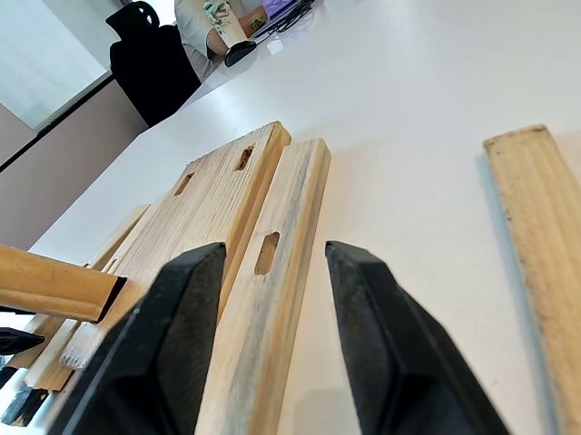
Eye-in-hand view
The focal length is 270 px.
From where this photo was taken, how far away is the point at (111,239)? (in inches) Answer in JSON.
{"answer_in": 13.2}
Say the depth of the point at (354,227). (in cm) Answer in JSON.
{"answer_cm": 15.0}
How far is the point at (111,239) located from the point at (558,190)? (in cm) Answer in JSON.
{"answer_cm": 39.3}
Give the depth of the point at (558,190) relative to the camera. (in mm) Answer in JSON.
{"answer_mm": 101}
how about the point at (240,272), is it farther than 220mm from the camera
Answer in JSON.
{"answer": false}
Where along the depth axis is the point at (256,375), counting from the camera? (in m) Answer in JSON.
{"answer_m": 0.107}
